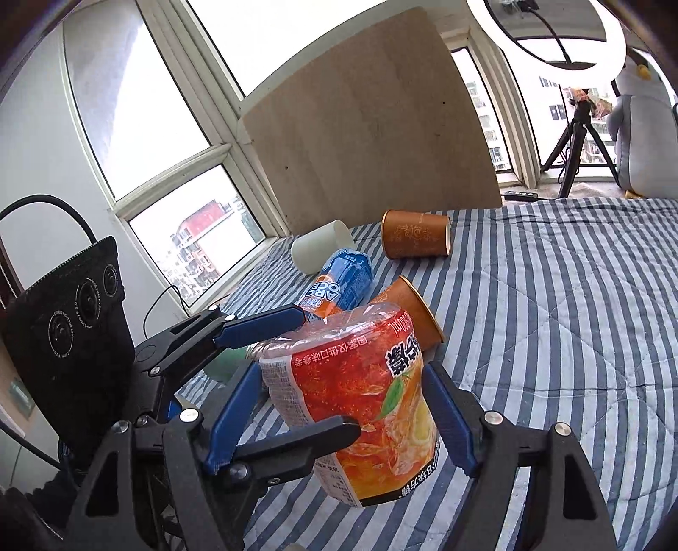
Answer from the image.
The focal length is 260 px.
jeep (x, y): No jeep in view
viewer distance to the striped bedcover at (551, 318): 17.9cm
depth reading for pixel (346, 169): 52.1cm
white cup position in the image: (318, 250)
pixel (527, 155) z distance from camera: 34.7cm
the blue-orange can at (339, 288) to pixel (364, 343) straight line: 19.5cm
